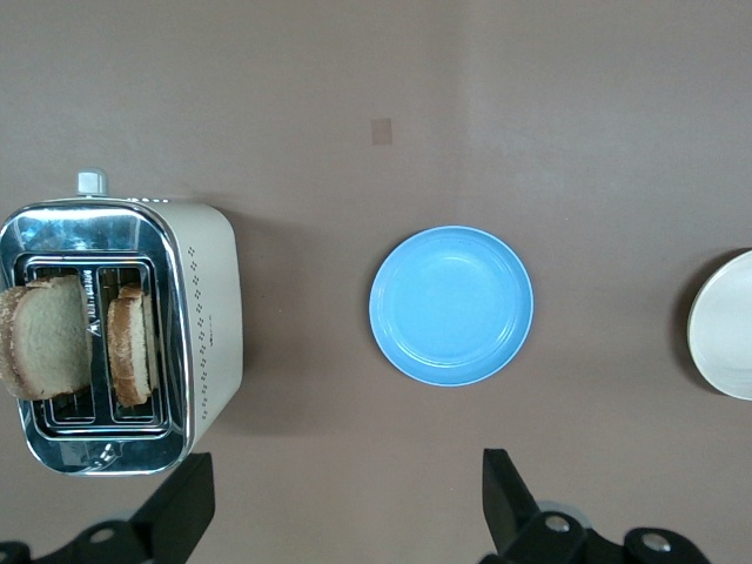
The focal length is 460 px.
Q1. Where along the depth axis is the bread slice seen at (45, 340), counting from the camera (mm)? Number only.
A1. 366

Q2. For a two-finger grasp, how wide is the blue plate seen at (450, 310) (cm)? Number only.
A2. 19.9

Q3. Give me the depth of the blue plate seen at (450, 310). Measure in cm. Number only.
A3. 56.5

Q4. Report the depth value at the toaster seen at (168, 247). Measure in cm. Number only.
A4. 37.5

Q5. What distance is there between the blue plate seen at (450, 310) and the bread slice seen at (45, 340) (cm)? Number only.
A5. 41.1

